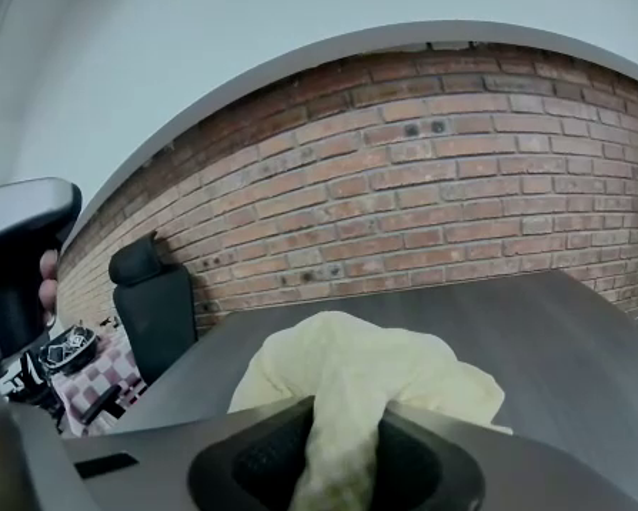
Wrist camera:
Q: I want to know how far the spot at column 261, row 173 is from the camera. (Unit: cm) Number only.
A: 63.8
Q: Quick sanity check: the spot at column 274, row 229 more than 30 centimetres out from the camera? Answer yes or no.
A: Yes
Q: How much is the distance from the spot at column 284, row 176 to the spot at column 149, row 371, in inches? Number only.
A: 39.8
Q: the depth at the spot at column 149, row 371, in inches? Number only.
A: 30.3
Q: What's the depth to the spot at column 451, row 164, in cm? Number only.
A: 49.4
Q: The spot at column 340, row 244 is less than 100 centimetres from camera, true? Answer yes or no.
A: Yes
